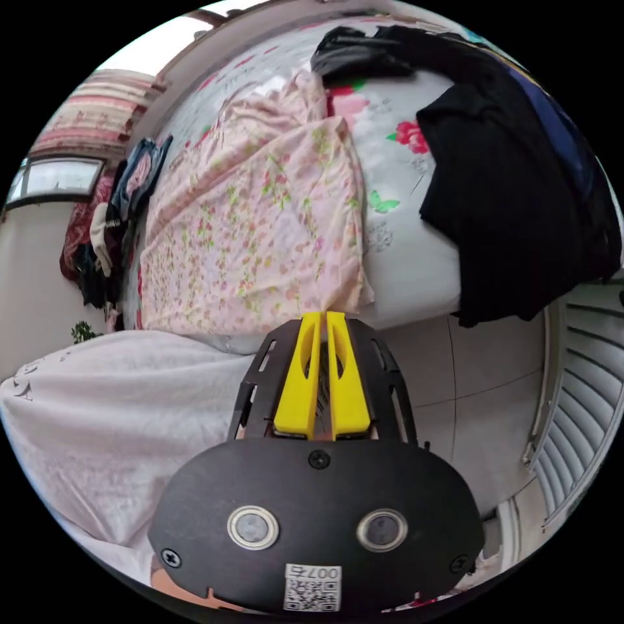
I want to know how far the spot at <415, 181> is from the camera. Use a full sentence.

From the lens, the spot at <415, 181> is about 6 in away.

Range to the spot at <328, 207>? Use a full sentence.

The depth of the spot at <328, 207> is 7 in.

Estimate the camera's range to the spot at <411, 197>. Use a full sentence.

The estimated depth of the spot at <411, 197> from the camera is 6 in.

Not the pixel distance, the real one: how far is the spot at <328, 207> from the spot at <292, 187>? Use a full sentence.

The spot at <292, 187> lies at a distance from the spot at <328, 207> of about 3 in.

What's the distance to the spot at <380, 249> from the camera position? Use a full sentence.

The range from the camera to the spot at <380, 249> is 7 in.

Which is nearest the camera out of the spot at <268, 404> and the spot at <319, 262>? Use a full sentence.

Between the spot at <319, 262> and the spot at <268, 404>, the nearer to the camera turns out to be the spot at <268, 404>.

